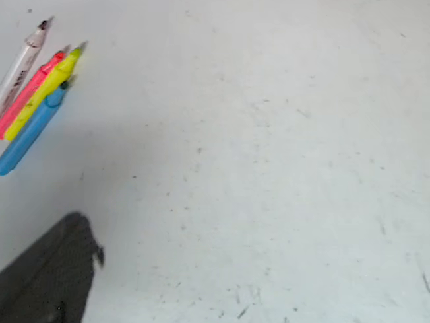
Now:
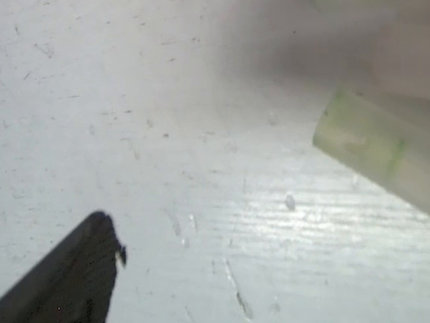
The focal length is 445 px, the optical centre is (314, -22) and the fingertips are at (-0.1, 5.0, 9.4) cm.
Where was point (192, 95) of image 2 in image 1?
[402, 143]
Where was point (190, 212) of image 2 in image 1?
[394, 219]
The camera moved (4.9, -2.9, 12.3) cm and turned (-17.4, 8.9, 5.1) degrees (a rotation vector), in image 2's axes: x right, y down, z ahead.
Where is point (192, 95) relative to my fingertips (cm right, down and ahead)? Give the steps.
In image 1: (402, 143)
Lens distortion: small
Without the rotation = (402, 143) rotated by (17.4, -8.9, -5.1) degrees = (336, -6)
Disparity in x = 336 − 192 = 144 px
Pixels from centre = 336 − 314 = 22 px
Depth = (focal length × move right − pixels from centre × move ahead) ÷ disparity = (445 × 4.9 − 22 × 12.3) ÷ 144 = (2180.5 − 270.6) ÷ 144 = 1909.9 ÷ 144 = 13.3 cm
Right of the camera ≈ -3.7 cm
Down from the camera ≈ 3.3 cm
From the fingertips = (right, down, depth) − fingertips = (-3.7, 3.3, 13.3) − (-0.1, 5.0, 9.4) = (-3.6, -1.7, 3.9) cm
Is that point where the fingertips would close? no
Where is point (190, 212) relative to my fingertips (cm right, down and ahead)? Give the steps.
In image 1: (394, 219)
Lens distortion: small
Without the rotation = (394, 219) rotated by (17.4, -8.9, -5.1) degrees = (332, 58)
Disparity in y = 58 − 212 = -154 px
Pixels from centre = 58 − (-22) = 80 px
Depth = (focal length × move down − pixels from centre × move ahead) ÷ disparity = (445 × (-2.9) − 80 × 12.3) ÷ (-154) = (-1290.5 − 984) ÷ (-154) = -2274.5 ÷ (-154) = 14.8 cm
Right of the camera ≈ -4.1 cm
Down from the camera ≈ 7.2 cm
From the fingertips = (right, down, depth) − fingertips = (-4.1, 7.2, 14.8) − (-0.1, 5.0, 9.4) = (-4.0, 2.2, 5.4) cm
Is that point where the fingertips would close? no
